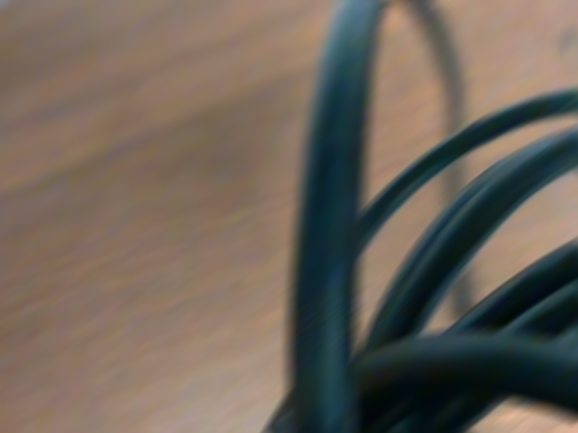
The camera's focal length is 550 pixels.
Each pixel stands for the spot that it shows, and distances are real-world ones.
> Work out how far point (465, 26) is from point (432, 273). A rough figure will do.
32 centimetres
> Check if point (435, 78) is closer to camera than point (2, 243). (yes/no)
yes
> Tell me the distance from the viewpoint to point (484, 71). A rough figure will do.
35 centimetres
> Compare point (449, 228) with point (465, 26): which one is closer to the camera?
point (449, 228)
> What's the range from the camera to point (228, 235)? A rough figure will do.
40 centimetres
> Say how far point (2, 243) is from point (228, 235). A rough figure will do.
19 centimetres
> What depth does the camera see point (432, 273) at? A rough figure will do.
9 centimetres
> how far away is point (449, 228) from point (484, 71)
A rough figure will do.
30 centimetres
